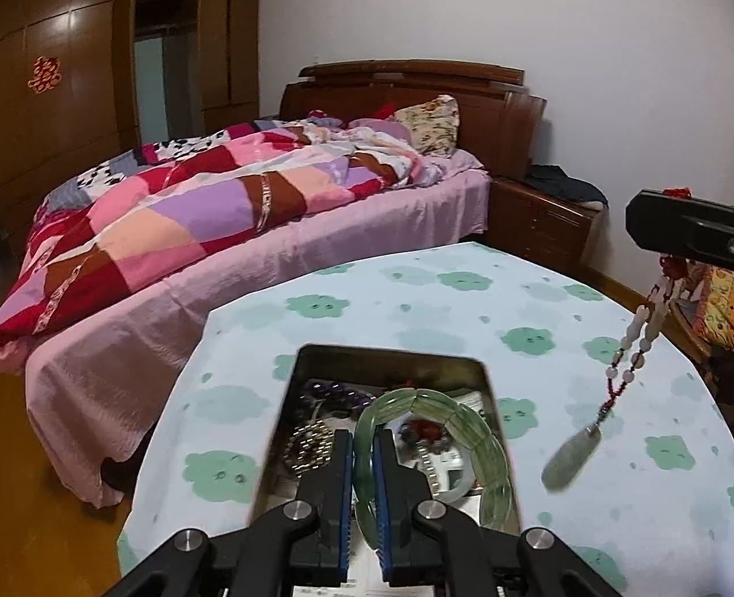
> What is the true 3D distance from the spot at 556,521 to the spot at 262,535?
223 millimetres
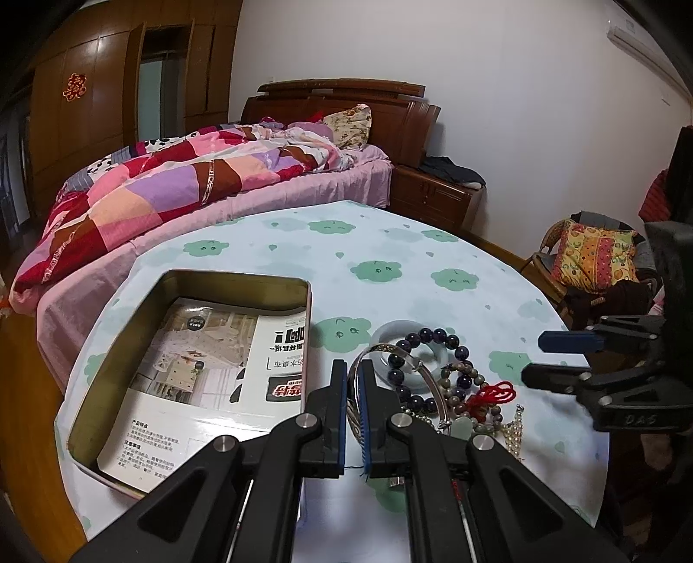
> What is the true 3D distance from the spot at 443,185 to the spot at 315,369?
1466 millimetres
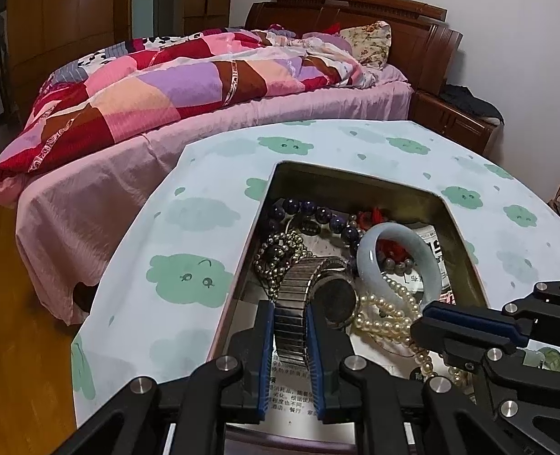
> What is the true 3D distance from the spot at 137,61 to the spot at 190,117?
388 millimetres
